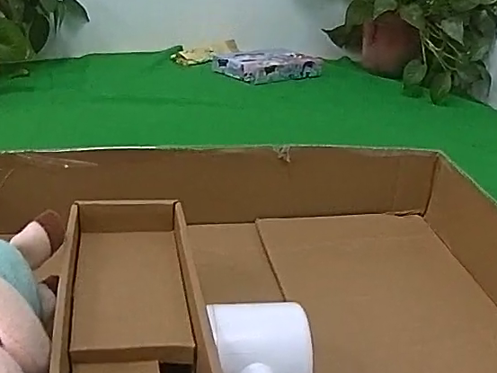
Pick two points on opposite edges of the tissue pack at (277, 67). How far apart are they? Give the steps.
Actual size ≈ 22.0 cm
Opposite edges: (211, 67), (321, 67)
Size in pixels = 321 - 211 = 110 px
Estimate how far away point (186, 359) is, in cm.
29.5
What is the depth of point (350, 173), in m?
0.515
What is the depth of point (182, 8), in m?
1.130
